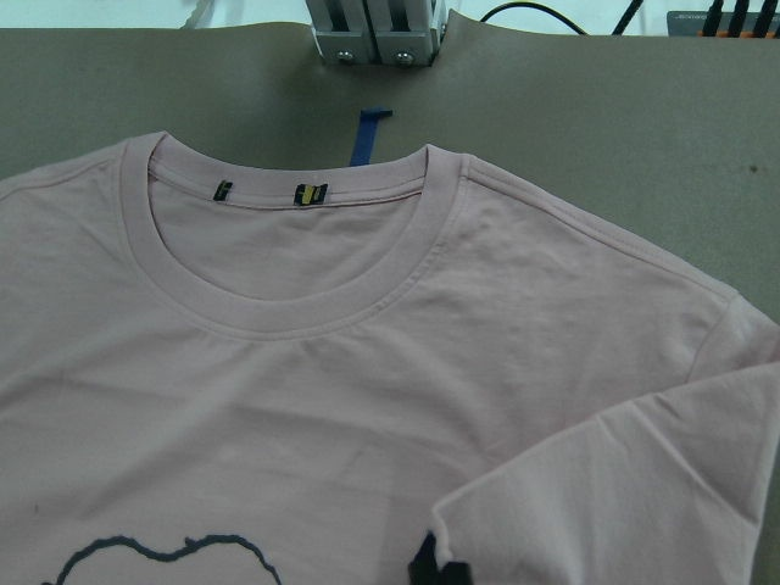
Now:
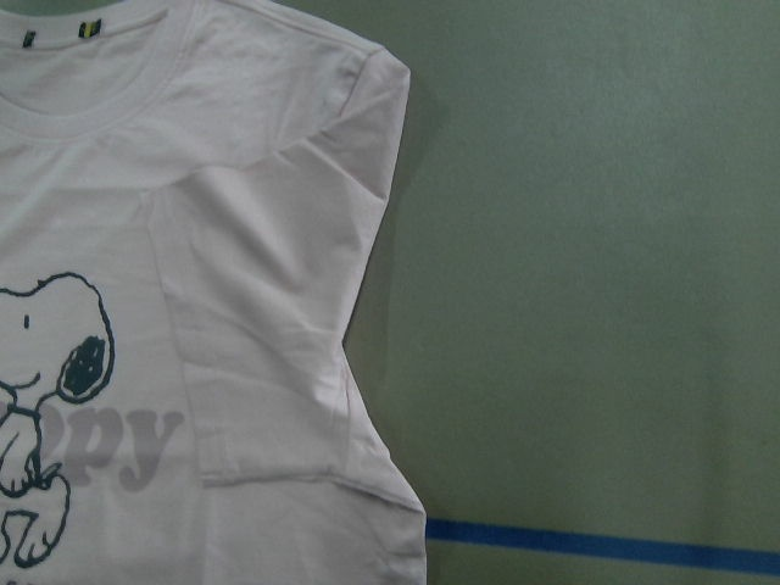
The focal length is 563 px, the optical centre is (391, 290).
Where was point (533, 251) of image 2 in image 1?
out of view
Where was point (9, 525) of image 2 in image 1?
out of view
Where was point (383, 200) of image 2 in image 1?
[754, 525]
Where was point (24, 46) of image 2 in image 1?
[216, 199]
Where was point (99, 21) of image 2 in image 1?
[324, 186]
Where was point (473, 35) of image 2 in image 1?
out of view
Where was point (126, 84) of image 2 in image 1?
[352, 274]
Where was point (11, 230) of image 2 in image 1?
[157, 450]
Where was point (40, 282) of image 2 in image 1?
[190, 542]
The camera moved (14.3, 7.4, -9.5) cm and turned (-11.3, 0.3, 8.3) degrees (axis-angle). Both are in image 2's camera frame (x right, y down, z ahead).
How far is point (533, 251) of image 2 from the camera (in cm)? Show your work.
Same point in image 1: out of view, so can't triangulate
Depth by eye ~ 28.9 cm
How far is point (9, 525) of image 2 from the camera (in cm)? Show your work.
Same point in image 1: out of view, so can't triangulate
Depth by eye ~ 32.3 cm
